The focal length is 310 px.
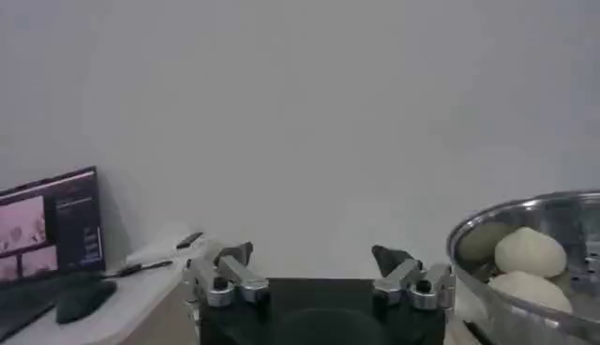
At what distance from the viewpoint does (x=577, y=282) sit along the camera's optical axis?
359 millimetres

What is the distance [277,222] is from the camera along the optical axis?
28.53 inches

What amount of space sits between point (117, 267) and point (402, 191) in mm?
663

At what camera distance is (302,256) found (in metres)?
0.725

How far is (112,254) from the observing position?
31.22 inches

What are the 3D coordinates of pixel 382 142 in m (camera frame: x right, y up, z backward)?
(0.175, 0.074, -0.660)

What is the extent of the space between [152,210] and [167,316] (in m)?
0.327

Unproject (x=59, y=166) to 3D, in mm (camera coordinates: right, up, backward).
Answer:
(-621, 26, -790)

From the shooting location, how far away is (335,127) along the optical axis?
67.3 cm

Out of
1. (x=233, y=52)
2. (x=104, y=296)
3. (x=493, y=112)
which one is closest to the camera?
(x=104, y=296)

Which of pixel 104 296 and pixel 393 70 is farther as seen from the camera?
pixel 393 70

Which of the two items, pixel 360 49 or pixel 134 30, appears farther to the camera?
pixel 134 30

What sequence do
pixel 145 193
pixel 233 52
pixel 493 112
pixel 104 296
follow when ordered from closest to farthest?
pixel 104 296, pixel 493 112, pixel 233 52, pixel 145 193

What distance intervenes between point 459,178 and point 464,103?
15.3 centimetres

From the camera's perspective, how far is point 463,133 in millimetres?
629

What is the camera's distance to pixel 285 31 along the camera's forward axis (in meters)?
0.659

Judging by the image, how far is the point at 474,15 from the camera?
1.929 feet

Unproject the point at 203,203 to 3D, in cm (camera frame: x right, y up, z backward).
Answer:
(-23.4, -6.6, -74.7)

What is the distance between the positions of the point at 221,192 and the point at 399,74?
1.556 ft

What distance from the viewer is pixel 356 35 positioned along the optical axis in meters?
0.635

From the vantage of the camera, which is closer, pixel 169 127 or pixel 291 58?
pixel 291 58

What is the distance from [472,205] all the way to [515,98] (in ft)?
0.742

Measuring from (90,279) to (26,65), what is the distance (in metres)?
0.560
